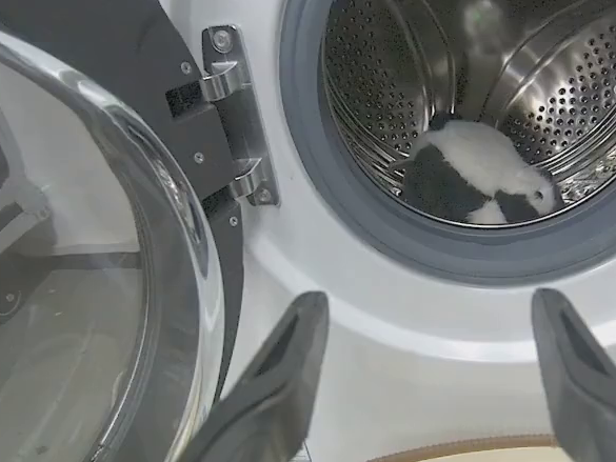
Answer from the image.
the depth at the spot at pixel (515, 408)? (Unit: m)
roughly 0.496 m

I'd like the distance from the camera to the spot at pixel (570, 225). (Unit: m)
roughly 0.427 m

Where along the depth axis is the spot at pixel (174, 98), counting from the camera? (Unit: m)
roughly 0.372 m

